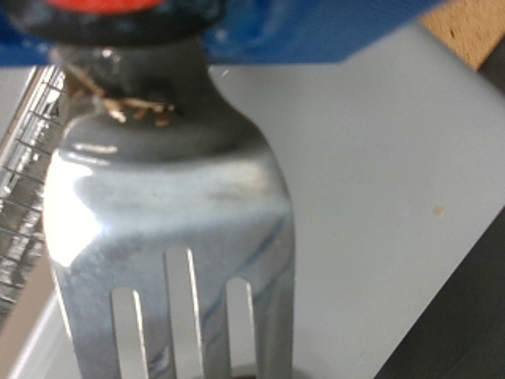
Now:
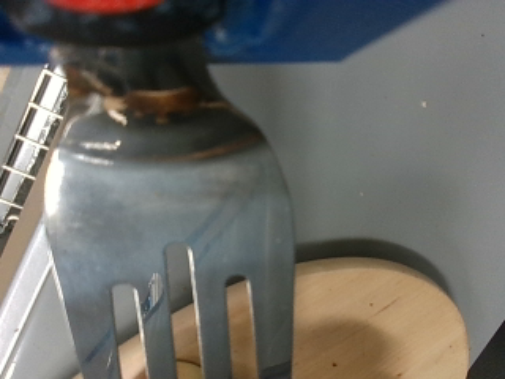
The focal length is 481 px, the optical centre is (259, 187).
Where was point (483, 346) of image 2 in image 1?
out of view
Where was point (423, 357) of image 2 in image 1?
out of view
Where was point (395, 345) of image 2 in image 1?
out of view
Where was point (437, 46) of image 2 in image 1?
[302, 245]
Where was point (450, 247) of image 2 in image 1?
[312, 361]
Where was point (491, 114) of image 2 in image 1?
[341, 280]
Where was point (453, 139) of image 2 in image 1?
[314, 298]
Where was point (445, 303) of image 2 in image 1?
out of view
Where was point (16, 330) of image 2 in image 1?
out of view
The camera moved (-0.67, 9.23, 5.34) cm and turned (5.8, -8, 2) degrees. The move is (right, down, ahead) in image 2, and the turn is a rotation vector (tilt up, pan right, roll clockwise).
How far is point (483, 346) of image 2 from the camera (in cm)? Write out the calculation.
In image 1: out of view, so can't triangulate
Depth by eye ≈ 20.6 cm
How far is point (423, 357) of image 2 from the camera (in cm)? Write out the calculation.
In image 1: out of view, so can't triangulate
Depth by eye ≈ 17.5 cm
